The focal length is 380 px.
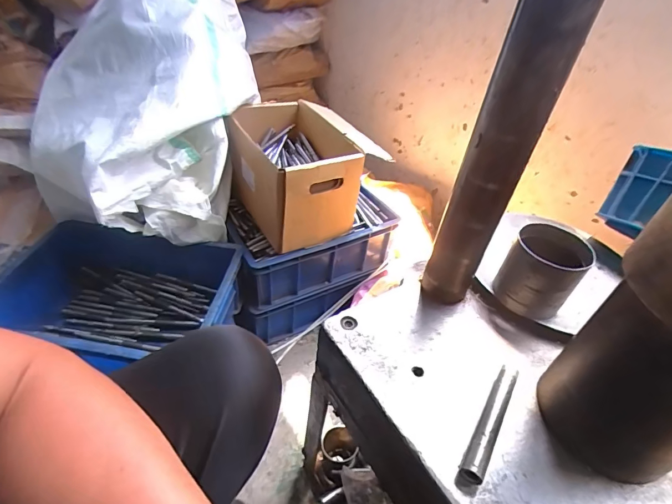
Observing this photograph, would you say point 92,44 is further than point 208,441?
Yes

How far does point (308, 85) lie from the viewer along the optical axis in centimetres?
142.5

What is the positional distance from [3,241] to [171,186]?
14.92 inches

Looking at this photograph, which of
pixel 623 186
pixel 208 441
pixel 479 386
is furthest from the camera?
pixel 623 186

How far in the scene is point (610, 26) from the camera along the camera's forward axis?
67.9cm

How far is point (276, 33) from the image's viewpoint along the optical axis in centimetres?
127.4

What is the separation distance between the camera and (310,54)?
1.36 metres

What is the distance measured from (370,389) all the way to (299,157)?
0.62 metres

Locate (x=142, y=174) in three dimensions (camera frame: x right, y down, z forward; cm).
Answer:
(-32.5, -13.0, 63.6)

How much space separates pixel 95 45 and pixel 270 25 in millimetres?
645

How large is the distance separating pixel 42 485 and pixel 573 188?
1036mm

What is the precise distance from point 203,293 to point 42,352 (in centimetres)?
52.4

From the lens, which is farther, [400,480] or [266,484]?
[266,484]

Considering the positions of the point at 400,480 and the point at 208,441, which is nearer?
the point at 208,441

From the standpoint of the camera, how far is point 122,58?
70.4cm

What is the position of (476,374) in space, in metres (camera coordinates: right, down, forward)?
(0.160, 0.139, 0.430)

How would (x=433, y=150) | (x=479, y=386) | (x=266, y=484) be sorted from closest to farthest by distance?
(x=479, y=386) → (x=266, y=484) → (x=433, y=150)

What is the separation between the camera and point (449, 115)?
1132 mm

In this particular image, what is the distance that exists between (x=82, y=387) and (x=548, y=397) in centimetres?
44.1

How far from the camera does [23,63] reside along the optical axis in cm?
134.5

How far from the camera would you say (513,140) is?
37.0 centimetres

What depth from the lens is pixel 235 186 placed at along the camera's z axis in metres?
0.87

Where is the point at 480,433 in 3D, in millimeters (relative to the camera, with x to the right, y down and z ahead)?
(141, 177, 368)
